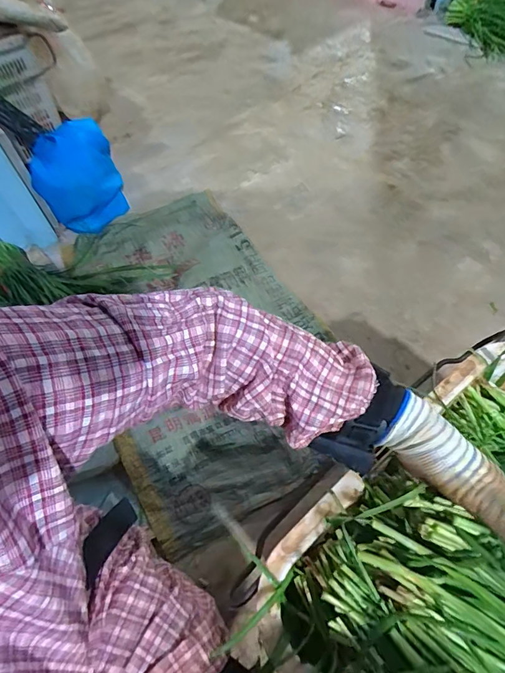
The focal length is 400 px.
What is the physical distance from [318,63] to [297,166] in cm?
61.7

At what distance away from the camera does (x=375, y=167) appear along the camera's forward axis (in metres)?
1.27

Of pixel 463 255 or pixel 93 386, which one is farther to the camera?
pixel 463 255

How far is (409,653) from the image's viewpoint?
0.32 metres

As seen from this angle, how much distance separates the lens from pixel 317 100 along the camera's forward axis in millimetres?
1550

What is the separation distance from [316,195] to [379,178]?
0.669ft

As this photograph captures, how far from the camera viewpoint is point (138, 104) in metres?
1.86

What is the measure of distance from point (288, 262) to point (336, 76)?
1.02 metres

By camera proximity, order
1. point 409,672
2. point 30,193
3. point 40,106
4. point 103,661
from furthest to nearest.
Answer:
point 40,106, point 30,193, point 103,661, point 409,672

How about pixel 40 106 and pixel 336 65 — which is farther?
pixel 336 65

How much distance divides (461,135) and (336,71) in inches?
24.34

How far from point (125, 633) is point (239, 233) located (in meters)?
0.96

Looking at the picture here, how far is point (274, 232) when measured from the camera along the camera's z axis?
44.42 inches

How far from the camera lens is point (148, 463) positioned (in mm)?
817

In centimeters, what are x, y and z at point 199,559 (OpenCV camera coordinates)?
(-9.9, 41.4, 74.0)

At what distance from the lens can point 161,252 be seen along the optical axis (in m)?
1.22

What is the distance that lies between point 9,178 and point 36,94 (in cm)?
56.5

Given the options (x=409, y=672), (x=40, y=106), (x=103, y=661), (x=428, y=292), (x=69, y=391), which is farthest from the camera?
(x=40, y=106)

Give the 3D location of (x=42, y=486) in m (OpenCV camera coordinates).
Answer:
(-0.116, 0.083, 0.219)

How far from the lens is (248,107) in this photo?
5.039ft

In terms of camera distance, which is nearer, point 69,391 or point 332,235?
point 69,391

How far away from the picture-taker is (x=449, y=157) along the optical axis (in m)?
1.29

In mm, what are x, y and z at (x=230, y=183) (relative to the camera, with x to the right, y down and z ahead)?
(-73, -522, 1358)
